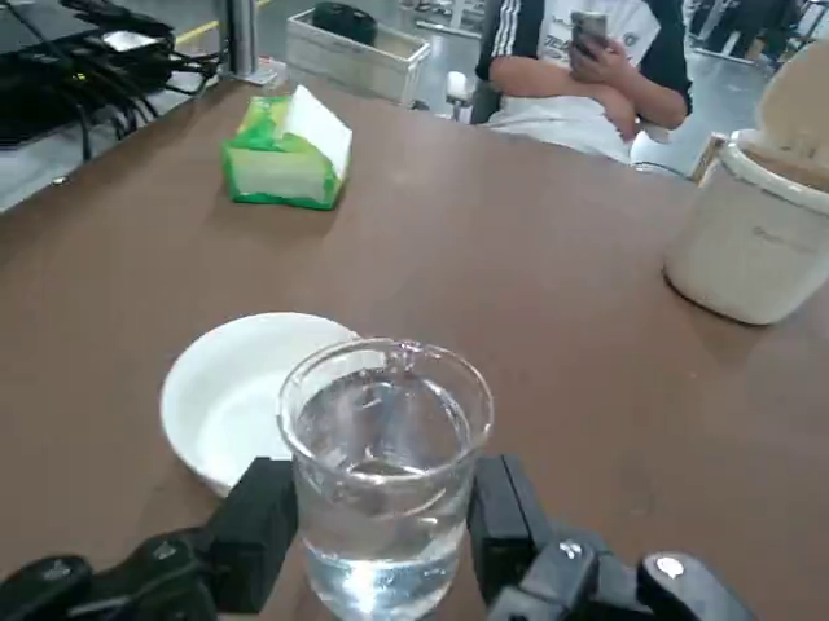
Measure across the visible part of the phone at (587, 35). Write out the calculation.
Actual span: about 6.9 cm
Endpoints: (573, 35), (606, 35)
Span in pixels = 606 - 573 = 33 px
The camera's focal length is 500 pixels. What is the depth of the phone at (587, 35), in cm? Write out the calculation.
Depth = focal length * actual span / span in pixels = 500 * 6.9 / 33 = 104.5 cm
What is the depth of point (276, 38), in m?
2.055
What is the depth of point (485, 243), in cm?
49.6
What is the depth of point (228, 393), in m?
0.305
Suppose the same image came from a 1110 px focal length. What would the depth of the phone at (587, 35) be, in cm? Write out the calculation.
Depth = focal length * actual span / span in pixels = 1110 * 6.9 / 33 = 232.1 cm
